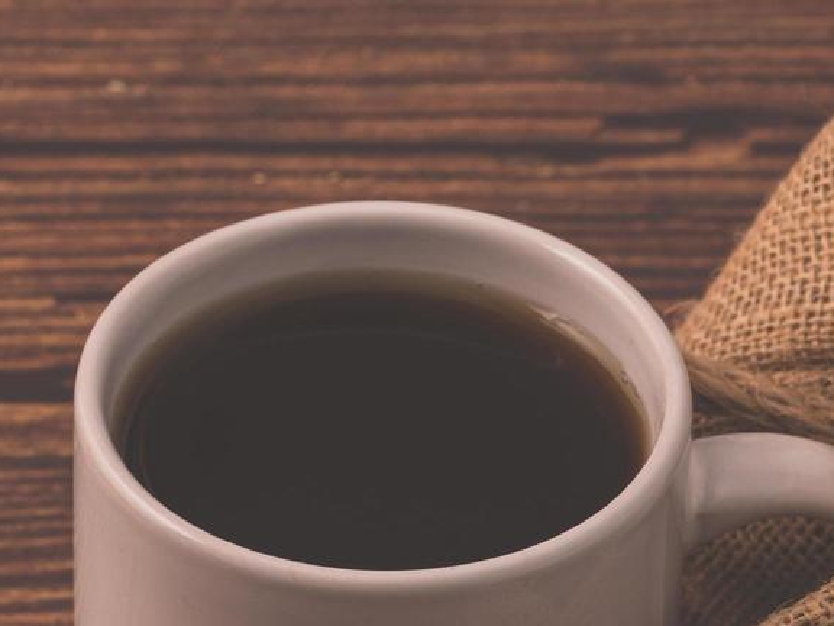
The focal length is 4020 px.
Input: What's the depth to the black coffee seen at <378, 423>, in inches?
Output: Approximately 22in.
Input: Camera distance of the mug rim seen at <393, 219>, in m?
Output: Approximately 0.56m.
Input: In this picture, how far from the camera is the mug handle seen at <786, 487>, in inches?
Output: Approximately 21in.
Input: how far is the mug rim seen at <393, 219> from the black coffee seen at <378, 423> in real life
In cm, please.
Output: Approximately 3cm.
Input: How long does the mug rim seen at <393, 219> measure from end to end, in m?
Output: Approximately 0.08m.
